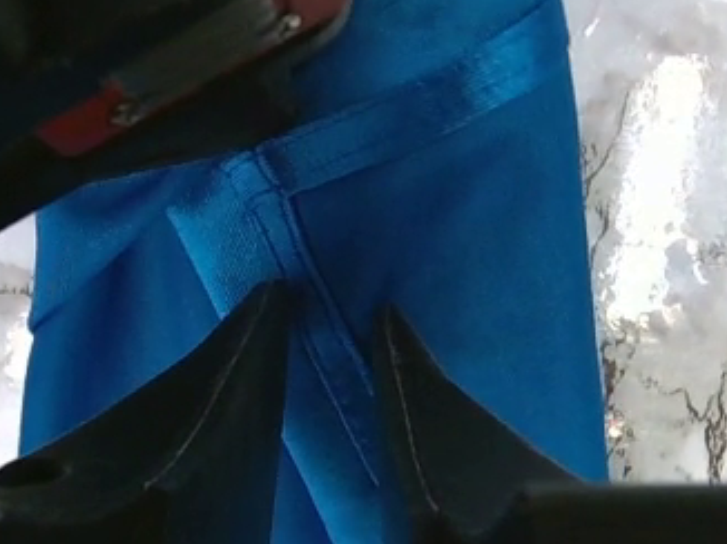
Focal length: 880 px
Tell me whether the cloth at (x=422, y=192) is left or right of the end effector. right
How much does the wrist need to advance for the fingertips to be even with the cloth at (x=422, y=192)? Use cm. Digits only. 0.9
